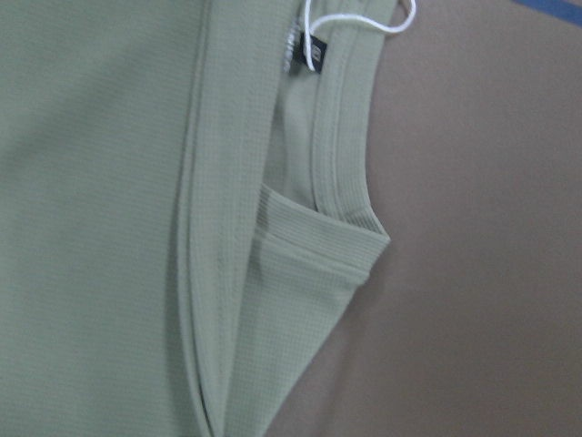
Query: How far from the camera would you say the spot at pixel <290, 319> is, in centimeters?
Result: About 19.8 centimeters.
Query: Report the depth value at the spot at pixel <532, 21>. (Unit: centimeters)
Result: 21.9 centimeters or so.
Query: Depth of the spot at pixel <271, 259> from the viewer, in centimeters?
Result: 19.4 centimeters, roughly.
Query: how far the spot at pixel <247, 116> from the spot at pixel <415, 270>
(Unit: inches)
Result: Straight line: 4.4 inches.
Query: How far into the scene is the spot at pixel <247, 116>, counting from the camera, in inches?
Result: I'd estimate 7.5 inches.
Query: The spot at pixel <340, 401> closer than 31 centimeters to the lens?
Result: yes
